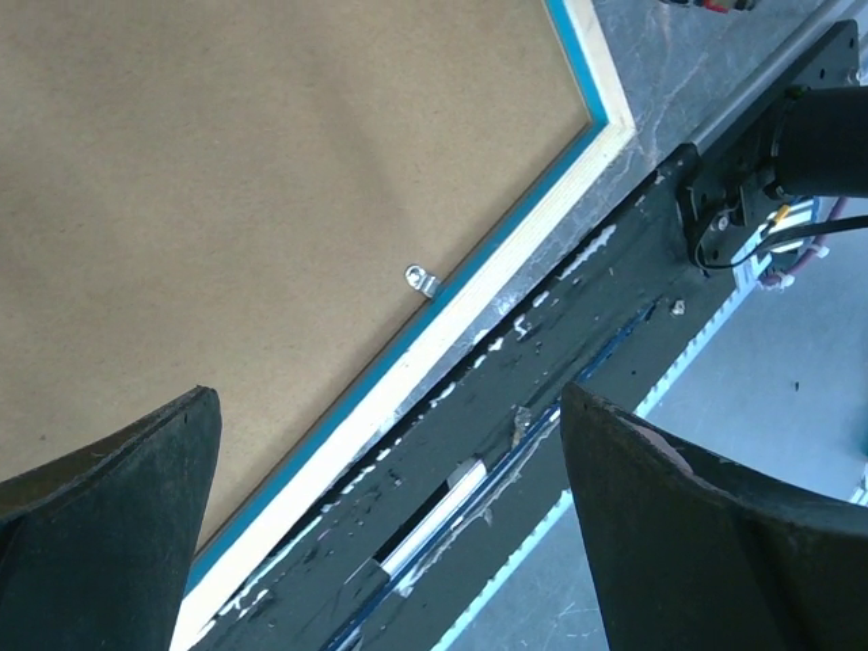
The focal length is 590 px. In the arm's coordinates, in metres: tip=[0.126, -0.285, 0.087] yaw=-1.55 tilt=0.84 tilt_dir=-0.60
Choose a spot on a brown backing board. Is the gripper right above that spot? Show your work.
Brown backing board: at (140, 189)
Where the gripper would land: (272, 337)
Offset right in the picture ≈ -0.041 m
Offset up in the picture ≈ 0.053 m
Picture right, in the arm's axes = (cos(yaw), sin(yaw)) = (cos(-1.55), sin(-1.55)) = (0.021, -1.000)
Picture up, in the arm's axes = (-sin(yaw), cos(yaw)) = (1.000, 0.021)
Move = offset right · picture right + offset up · picture up = -0.041 · (0.021, -1.000) + 0.053 · (1.000, 0.021) = (0.052, 0.042) m
Goal = tip + move = (0.126, -0.285) + (0.052, 0.042) = (0.178, -0.243) m
Distance to move = √(0.052² + 0.042²) = 0.067 m
Lined up (within 0.02 m)? 0.067 ≥ 0.02, so no
